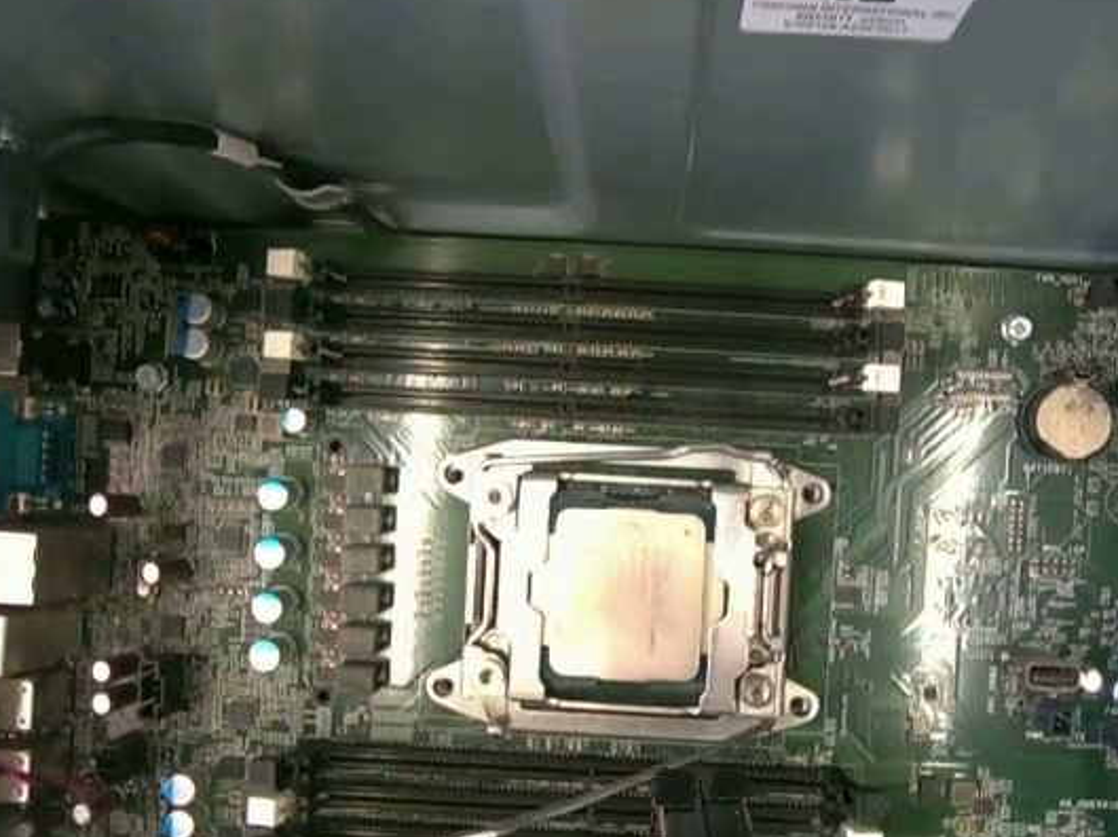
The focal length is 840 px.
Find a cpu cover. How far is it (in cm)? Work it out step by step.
Location: (774, 582)
Edges: (607, 737), (622, 446)
Span in pixels = √((622 − 607)² + (737 − 446)²) = 291 px
Physical span ≈ 7.6 cm
Distance = focal length × physical span ÷ span in pixels = 840 × 7.6 ÷ 291 = 21.9 cm
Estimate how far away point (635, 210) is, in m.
0.200
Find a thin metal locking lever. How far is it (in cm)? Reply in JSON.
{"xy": [567, 806], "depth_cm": 21.7}
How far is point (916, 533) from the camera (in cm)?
22.1
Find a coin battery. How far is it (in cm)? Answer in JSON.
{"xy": [1068, 413], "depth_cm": 21.5}
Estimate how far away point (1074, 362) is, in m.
0.221
